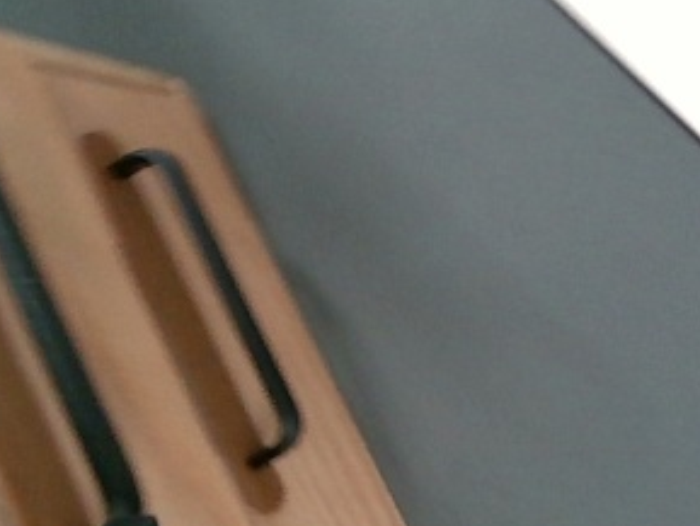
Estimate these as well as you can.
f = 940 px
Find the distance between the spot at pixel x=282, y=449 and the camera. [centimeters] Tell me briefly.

Roughly 46.9 cm from the viewpoint.

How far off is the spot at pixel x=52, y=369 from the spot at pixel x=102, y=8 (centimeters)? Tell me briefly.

Somewhere around 35.3 cm.

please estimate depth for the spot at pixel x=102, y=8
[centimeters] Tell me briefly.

63.7 cm from the camera.

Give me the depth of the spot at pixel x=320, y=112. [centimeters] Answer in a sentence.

The camera is 58.1 cm from the spot at pixel x=320, y=112.

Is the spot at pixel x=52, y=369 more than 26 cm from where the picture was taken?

Yes

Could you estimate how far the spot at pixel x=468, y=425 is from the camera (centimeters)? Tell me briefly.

Somewhere near 55.3 cm.

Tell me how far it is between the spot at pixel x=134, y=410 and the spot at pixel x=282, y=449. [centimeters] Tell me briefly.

roughly 9.0 cm

